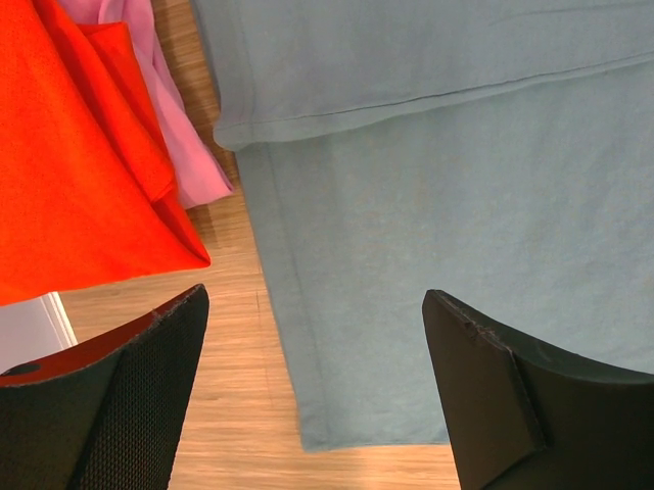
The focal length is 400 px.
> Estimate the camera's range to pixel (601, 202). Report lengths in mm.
220 mm from the camera.
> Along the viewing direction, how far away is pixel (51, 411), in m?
Maybe 0.062 m.
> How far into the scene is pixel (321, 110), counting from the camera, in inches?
9.3 in from the camera.
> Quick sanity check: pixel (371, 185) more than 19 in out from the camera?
no
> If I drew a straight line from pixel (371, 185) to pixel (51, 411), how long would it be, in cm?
20.7 cm or so.
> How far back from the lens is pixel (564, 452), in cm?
Somewhere near 6.7 cm.
